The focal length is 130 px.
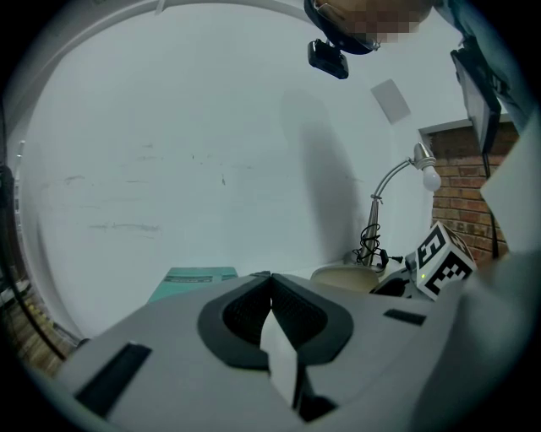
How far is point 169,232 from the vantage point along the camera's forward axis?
263 millimetres

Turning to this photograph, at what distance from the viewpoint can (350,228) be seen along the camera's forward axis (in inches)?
16.79

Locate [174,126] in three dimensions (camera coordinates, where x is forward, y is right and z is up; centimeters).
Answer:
(23.6, -24.1, 22.2)

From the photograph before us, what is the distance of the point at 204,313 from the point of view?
5.0 cm

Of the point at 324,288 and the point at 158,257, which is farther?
the point at 158,257

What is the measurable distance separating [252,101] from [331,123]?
0.897 ft

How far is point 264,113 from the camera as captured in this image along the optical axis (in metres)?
0.297

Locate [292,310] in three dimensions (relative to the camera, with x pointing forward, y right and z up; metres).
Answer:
(0.076, 0.015, -0.068)

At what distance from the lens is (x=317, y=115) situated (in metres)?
0.343

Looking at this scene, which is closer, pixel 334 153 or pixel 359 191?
pixel 334 153

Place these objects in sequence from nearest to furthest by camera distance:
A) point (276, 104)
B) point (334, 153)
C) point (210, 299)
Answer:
point (210, 299)
point (276, 104)
point (334, 153)

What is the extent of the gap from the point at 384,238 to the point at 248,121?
74.9 centimetres

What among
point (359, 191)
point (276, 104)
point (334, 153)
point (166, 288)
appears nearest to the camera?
point (166, 288)

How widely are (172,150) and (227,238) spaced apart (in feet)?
0.852

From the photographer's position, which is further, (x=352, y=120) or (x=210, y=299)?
(x=352, y=120)

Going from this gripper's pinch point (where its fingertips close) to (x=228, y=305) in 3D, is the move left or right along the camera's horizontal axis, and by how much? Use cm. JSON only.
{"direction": "left", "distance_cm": 3.1}

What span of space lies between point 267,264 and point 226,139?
349 mm

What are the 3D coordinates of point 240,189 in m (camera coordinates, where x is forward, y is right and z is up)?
(0.304, -0.074, 0.061)

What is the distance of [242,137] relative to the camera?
0.951 feet

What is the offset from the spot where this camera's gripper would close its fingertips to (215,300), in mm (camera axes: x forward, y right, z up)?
(-48, -40, 3)

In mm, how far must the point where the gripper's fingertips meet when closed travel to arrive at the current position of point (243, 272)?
255

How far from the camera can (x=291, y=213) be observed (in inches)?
13.74

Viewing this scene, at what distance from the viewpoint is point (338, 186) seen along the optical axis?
39.0cm

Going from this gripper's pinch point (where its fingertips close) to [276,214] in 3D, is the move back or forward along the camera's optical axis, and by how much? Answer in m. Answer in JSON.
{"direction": "forward", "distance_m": 0.228}

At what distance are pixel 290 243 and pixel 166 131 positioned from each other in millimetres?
449

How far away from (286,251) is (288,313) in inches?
11.15

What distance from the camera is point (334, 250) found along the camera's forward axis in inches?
16.25
